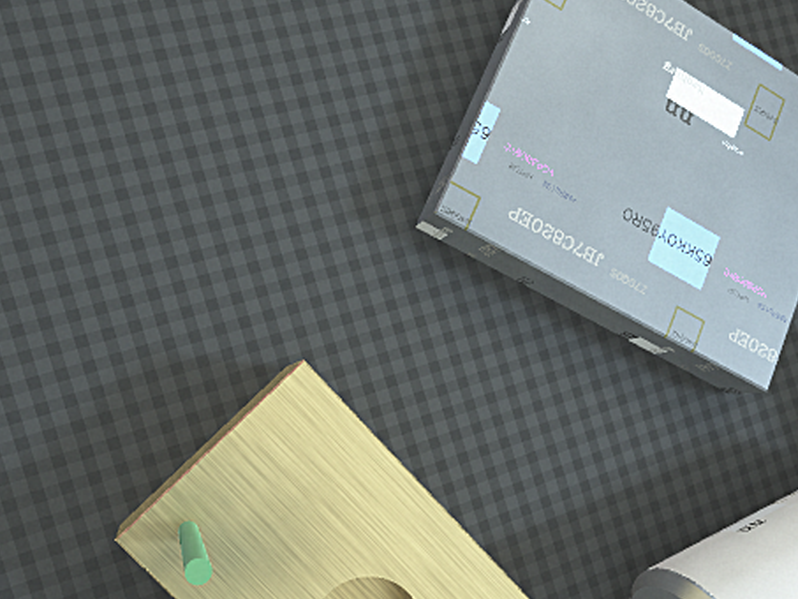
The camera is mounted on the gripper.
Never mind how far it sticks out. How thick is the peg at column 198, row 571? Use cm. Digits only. 0.5
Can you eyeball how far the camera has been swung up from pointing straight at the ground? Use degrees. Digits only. 19
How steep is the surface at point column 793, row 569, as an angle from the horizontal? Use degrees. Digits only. 53
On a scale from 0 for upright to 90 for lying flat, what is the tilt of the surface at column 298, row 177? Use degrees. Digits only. 90
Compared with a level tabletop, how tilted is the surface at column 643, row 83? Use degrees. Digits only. 0
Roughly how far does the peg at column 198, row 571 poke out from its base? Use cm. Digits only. 6.1
